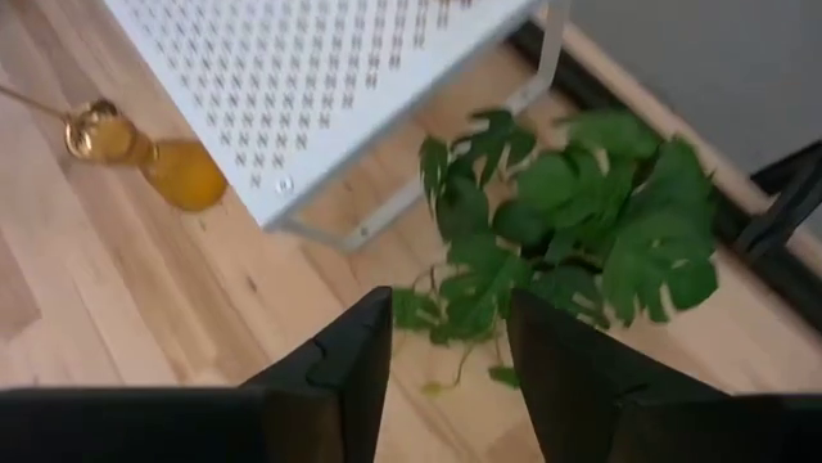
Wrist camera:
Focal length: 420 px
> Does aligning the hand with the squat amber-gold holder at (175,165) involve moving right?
No.
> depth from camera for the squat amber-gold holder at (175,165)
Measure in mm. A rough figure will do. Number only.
340
